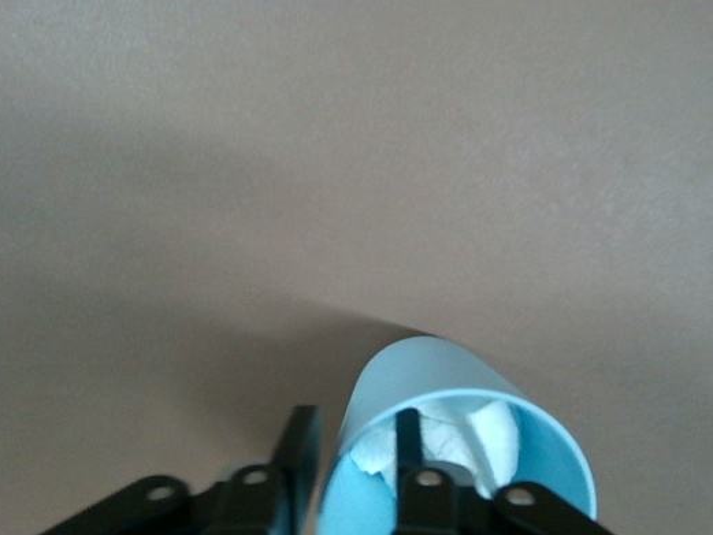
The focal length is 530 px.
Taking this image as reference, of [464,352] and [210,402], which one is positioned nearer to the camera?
[464,352]

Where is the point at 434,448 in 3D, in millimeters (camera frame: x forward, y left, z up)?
(179, -26, -61)

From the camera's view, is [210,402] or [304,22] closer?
[304,22]

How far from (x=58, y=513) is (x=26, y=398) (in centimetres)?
5.2

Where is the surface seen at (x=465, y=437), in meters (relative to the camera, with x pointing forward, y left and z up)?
(0.182, -0.038, -0.059)

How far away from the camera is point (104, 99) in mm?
202

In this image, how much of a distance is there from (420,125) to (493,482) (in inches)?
5.18

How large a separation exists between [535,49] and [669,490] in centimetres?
19.5

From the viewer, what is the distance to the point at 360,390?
0.19 metres

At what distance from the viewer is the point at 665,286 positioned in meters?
0.21

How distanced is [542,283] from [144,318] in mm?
160

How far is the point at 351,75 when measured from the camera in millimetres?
199

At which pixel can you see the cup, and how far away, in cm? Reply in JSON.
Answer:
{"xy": [475, 390], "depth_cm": 14.9}

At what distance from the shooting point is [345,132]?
0.20 metres

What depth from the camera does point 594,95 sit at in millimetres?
197

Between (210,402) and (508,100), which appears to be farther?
(210,402)

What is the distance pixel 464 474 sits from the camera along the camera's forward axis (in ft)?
0.46

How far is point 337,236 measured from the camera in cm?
20.9
